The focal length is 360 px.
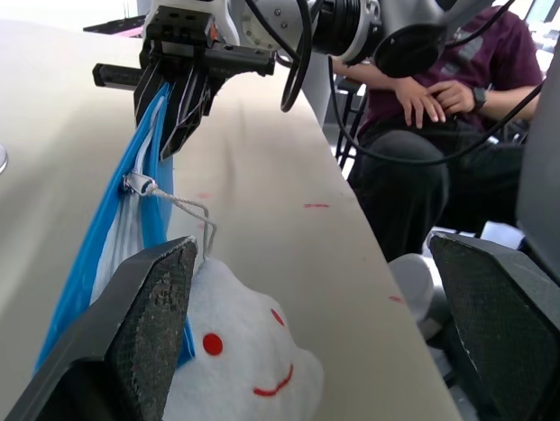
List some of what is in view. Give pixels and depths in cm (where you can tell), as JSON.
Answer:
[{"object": "seated person", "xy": [441, 102], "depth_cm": 87.6}, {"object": "white cord", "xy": [176, 203]}]

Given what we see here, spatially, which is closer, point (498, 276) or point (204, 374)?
point (498, 276)

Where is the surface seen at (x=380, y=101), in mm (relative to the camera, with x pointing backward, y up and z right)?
(-936, 288, 265)

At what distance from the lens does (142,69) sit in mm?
220

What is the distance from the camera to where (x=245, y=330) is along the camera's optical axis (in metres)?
0.16

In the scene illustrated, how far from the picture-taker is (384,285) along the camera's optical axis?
221 mm

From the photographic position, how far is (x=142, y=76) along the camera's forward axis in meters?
0.21

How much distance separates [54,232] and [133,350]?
0.625 ft

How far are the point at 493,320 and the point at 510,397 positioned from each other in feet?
0.05

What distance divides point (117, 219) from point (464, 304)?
0.11 meters

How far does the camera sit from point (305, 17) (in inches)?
10.10

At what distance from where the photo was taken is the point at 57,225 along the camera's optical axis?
22.0cm

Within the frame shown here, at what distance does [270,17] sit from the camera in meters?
0.27

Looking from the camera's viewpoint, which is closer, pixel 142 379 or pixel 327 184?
pixel 142 379

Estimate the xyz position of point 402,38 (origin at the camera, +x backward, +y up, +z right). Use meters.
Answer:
(-0.298, 0.145, 0.104)

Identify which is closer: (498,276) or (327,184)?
(498,276)

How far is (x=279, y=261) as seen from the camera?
22.8 centimetres

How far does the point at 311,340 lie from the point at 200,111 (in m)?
0.14
